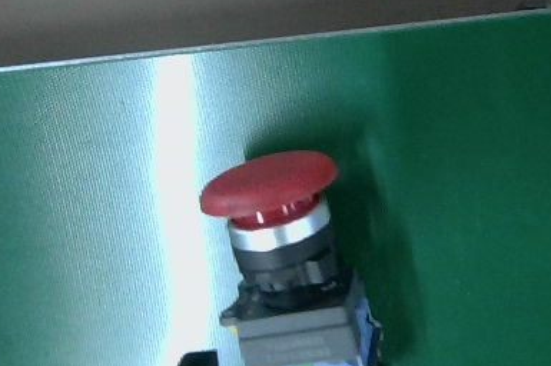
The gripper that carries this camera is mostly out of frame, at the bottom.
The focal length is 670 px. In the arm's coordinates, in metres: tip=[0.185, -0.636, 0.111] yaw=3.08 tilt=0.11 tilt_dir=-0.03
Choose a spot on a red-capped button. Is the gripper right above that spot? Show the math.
Red-capped button: at (269, 190)
Where the gripper would land: (424, 292)
Gap right in the image ≈ -0.039 m
Gap up in the image ≈ 0.040 m
Image right, in the arm's axes = (cos(yaw), sin(yaw)) = (cos(3.08), sin(3.08)) = (-0.998, 0.062)
Image up, in the arm's axes = (-sin(yaw), cos(yaw)) = (-0.062, -0.998)
Move = gap right · image right + gap up · image up = -0.039 · (-0.998, 0.062) + 0.040 · (-0.062, -0.998) = (0.036, -0.042) m
New position = tip + move = (0.185, -0.636) + (0.036, -0.042) = (0.221, -0.678) m
Distance to move = √(0.036² + (-0.042)²) = 0.055 m
Lined up (within 0.02 m)? 0.055 ≥ 0.02, so no
